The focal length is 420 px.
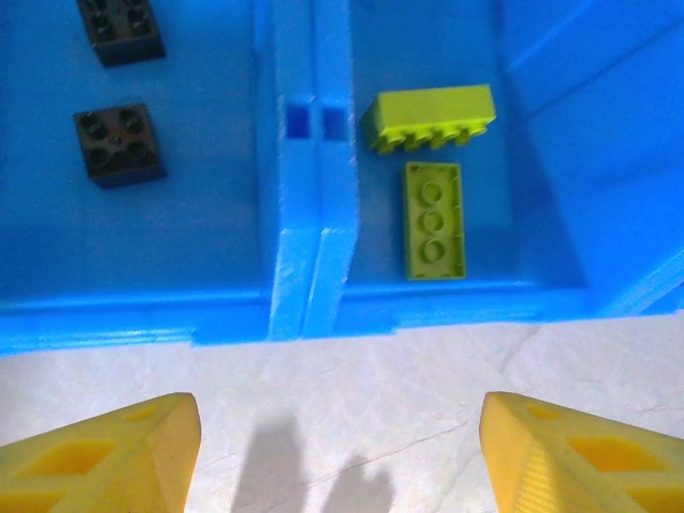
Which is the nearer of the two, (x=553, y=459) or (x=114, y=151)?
(x=553, y=459)

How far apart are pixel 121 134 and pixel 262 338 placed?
0.117 meters

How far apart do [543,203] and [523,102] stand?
64 millimetres

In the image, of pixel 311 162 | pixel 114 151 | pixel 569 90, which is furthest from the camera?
pixel 569 90

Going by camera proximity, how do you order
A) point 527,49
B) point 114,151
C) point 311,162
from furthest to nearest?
point 527,49, point 114,151, point 311,162

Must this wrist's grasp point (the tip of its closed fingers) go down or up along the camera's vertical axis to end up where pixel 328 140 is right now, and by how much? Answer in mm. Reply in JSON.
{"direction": "up", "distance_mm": 69}

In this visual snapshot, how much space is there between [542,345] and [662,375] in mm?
93

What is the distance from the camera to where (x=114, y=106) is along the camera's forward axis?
0.193 m

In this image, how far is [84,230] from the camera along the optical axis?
7.97 inches

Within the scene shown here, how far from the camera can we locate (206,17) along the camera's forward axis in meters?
0.226

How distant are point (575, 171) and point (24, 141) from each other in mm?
274

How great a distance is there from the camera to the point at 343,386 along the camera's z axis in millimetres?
226

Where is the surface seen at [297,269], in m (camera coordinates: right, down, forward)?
(-0.012, 0.004, 0.130)

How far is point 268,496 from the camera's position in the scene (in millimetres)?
212

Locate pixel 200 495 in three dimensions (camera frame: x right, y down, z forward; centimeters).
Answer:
(-6.7, 11.7, 20.5)

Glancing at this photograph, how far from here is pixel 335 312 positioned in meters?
0.154

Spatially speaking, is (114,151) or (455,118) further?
(455,118)

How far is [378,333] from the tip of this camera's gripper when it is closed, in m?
0.085

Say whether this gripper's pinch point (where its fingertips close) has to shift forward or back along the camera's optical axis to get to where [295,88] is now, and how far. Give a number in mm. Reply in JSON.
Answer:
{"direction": "forward", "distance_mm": 26}

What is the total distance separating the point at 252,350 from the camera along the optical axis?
0.713ft

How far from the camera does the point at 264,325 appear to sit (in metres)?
0.164

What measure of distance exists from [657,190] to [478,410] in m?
0.145

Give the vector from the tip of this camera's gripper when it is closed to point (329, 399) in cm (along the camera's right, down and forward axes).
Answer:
(-0.4, 4.0, 13.1)

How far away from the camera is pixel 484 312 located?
0.619 ft

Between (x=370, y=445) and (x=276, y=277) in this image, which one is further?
(x=370, y=445)

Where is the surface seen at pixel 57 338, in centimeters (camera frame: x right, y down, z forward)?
(-10.0, 2.9, 14.9)
